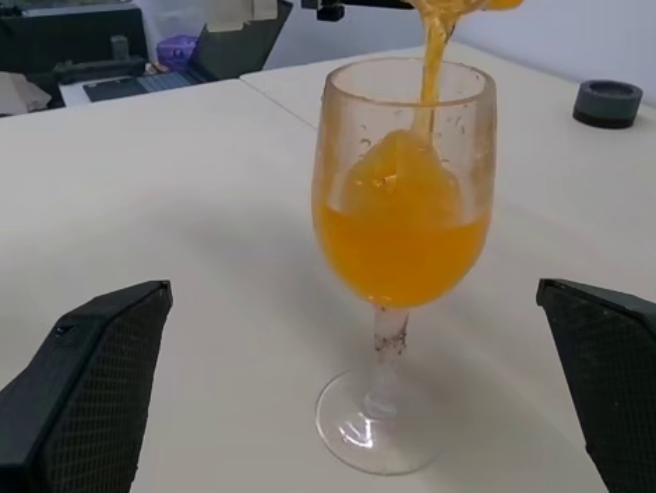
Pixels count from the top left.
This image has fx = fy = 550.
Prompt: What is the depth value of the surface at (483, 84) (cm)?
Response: 20.3cm.

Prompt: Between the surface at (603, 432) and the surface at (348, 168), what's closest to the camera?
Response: The surface at (603, 432).

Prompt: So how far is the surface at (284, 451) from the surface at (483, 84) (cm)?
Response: 19.4cm.

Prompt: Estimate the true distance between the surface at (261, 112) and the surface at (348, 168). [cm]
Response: 52.7cm.

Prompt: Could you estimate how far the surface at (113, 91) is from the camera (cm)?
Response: 94.0cm.

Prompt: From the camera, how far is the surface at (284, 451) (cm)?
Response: 27.5cm.

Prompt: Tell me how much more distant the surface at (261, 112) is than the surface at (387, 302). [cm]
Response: 47.9cm.

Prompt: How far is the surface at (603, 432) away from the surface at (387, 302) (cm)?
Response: 13.1cm.

